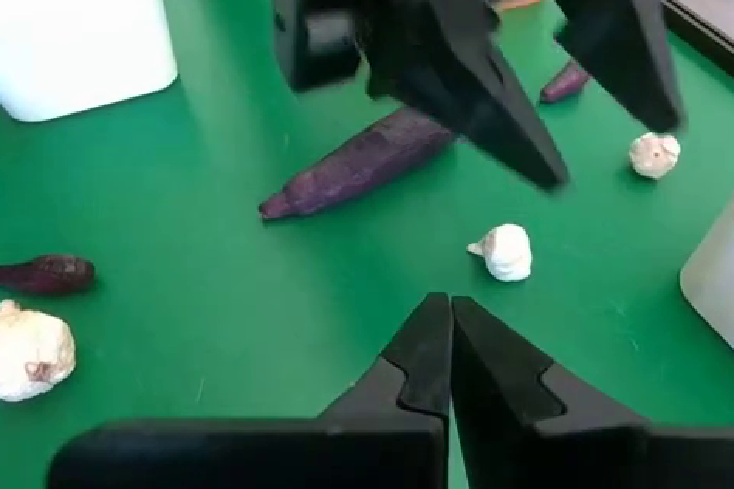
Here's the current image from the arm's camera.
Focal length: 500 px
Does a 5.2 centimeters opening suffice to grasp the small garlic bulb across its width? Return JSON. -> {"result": true}
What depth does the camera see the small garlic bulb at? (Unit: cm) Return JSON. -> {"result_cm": 30.4}
